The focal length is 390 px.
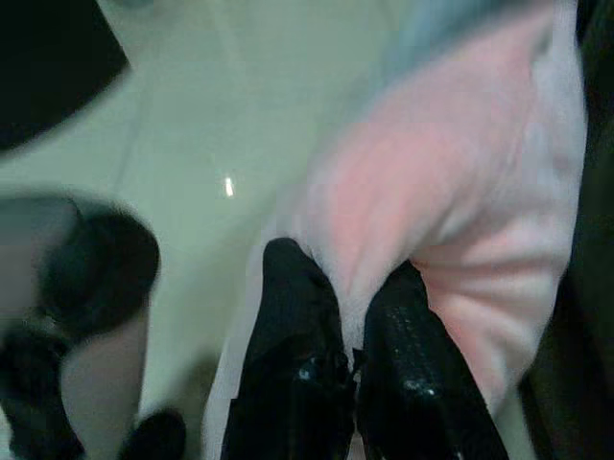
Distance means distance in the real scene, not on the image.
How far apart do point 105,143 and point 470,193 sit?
0.910 m

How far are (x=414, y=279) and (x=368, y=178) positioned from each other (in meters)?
0.024

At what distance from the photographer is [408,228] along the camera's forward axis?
0.074 metres

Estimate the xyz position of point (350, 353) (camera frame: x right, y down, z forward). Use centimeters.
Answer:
(0.7, 2.1, 6.6)

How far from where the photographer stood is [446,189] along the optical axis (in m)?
0.086

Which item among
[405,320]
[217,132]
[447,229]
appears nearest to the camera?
[405,320]

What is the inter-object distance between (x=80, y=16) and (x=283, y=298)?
1.086 m

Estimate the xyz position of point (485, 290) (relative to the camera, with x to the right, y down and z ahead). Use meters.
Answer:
(0.049, 0.017, 0.108)

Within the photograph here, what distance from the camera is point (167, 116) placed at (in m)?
0.850

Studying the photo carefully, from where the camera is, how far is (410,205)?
77 millimetres

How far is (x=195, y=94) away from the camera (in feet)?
2.864

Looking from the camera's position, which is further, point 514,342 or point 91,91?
point 91,91

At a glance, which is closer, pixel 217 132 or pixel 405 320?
pixel 405 320

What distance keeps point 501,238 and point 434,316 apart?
5.1 cm

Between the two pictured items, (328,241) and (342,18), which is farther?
(342,18)

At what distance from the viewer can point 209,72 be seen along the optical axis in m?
0.909

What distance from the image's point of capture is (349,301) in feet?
0.220

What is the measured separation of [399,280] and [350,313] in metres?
0.011

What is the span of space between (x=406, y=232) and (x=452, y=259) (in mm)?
34

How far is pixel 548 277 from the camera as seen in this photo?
11.1cm

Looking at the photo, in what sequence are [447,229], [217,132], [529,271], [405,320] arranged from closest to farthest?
[405,320] < [447,229] < [529,271] < [217,132]

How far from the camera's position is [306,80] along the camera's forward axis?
83.3cm

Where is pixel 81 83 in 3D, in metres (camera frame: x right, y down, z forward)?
(-0.550, -0.351, 0.926)
